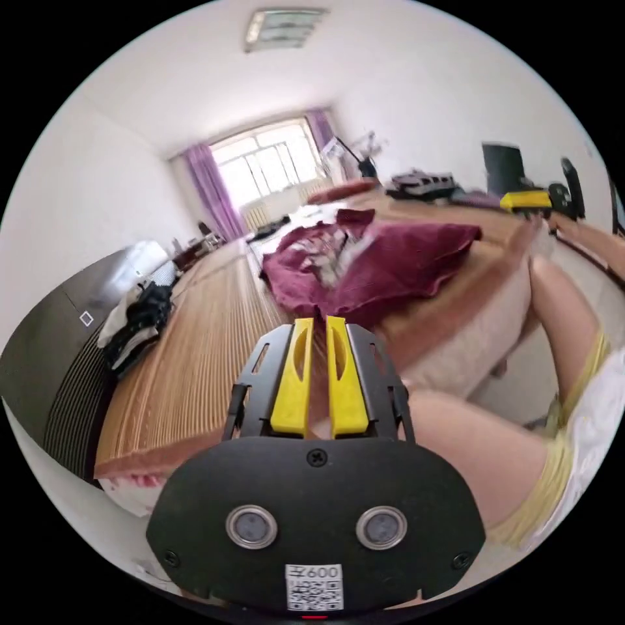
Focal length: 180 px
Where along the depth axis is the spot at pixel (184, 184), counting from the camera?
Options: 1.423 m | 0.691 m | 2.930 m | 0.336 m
2.930 m
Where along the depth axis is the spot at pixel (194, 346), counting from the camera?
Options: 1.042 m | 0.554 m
0.554 m
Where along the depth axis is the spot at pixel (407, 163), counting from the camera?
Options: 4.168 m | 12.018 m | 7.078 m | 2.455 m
2.455 m
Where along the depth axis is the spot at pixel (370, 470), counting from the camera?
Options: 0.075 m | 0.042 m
0.042 m
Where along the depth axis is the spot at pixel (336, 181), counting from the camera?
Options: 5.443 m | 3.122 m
3.122 m
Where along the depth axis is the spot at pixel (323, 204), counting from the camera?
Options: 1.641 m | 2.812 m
1.641 m
